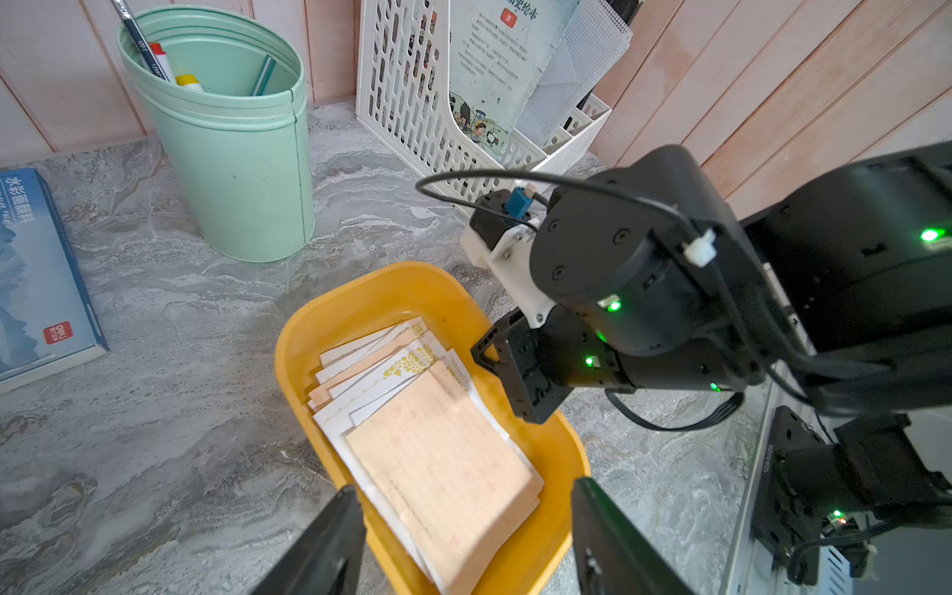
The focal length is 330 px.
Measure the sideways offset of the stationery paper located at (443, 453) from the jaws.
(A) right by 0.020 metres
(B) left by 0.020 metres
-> B
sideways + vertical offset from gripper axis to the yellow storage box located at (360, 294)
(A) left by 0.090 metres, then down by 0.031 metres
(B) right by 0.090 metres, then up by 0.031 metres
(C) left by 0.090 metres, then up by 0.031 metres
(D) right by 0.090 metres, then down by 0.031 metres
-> A
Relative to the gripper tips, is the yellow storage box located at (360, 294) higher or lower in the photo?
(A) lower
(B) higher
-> B
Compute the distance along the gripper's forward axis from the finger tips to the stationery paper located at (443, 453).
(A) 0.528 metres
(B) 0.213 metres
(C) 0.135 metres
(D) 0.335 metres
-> C
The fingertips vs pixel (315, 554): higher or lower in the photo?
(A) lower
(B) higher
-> B
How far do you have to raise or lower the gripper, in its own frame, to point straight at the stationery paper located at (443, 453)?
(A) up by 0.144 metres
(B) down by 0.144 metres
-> B
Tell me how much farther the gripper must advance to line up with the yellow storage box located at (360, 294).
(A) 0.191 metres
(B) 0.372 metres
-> A
